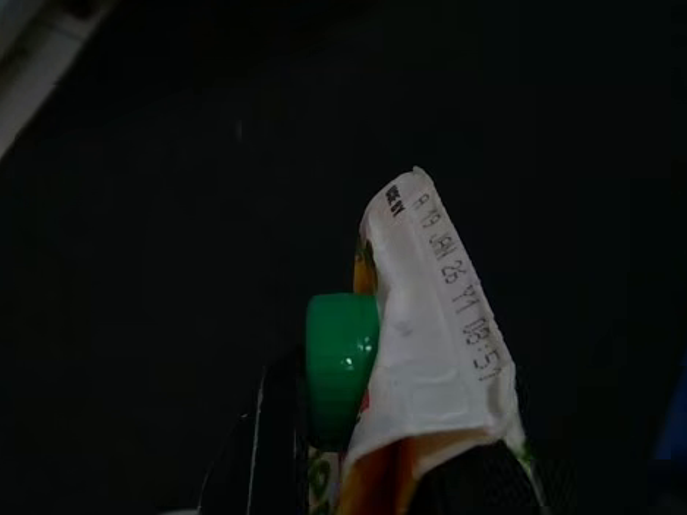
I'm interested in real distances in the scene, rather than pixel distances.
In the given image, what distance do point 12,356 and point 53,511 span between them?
0.572 ft

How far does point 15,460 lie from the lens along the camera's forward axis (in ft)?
2.024

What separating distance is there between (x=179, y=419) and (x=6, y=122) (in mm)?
428

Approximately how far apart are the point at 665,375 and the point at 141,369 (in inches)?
21.73

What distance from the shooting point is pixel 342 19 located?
798 millimetres

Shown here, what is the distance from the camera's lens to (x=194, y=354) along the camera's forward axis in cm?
65.0

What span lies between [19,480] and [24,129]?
1.366ft

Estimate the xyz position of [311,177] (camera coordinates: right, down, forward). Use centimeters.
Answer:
(-4.0, -9.7, 71.5)

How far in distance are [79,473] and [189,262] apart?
0.253 metres

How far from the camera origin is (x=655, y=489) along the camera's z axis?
0.610m

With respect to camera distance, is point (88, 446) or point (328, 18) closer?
point (88, 446)

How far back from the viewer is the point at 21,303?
663 mm

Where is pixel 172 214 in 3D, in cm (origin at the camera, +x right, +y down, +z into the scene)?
(-20.6, -5.2, 69.9)

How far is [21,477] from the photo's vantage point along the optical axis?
0.613 metres

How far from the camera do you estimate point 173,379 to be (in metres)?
0.643

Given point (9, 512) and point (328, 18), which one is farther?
point (328, 18)

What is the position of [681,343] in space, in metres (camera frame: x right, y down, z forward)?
(0.349, 0.088, 0.647)

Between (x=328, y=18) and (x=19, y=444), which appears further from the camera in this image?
(x=328, y=18)

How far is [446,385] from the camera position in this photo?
71mm

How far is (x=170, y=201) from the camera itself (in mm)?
705

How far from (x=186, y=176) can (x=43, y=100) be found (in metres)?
0.215
